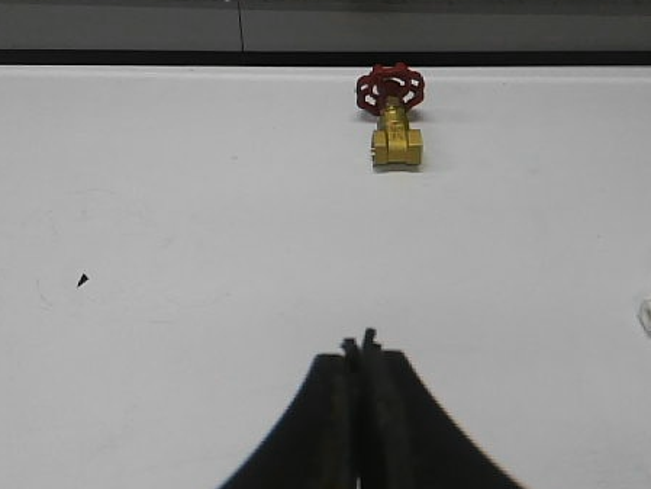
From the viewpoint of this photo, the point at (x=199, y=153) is 50.8 cm away.
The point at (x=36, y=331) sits 40.1 cm from the camera.
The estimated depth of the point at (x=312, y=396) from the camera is 10.6 cm.
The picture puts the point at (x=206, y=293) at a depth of 42.0 cm.
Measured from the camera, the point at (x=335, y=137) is 52.3 cm away.
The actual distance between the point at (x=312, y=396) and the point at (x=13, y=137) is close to 47.6 cm.
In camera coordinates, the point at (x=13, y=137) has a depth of 51.7 cm.
